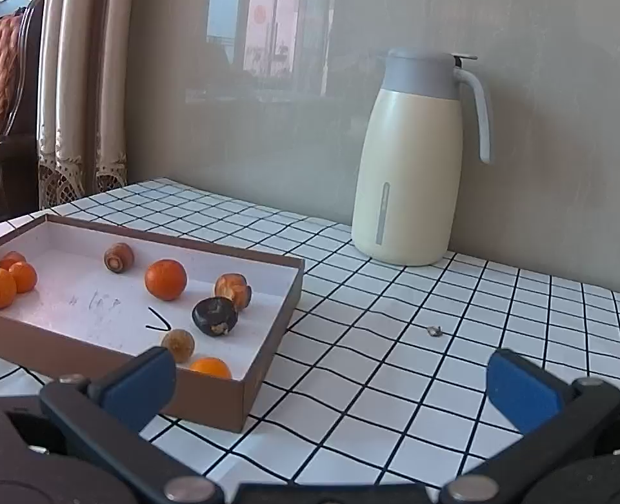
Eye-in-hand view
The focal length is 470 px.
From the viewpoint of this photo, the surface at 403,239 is 60 centimetres away.
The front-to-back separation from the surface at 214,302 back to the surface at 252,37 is 32 centimetres.
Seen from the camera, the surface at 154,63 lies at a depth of 86 centimetres.
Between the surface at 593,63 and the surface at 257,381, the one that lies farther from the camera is the surface at 593,63.
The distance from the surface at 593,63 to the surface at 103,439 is 67 centimetres.
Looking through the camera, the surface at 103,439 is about 7 centimetres away.
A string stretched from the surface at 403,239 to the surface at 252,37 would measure 44 centimetres.
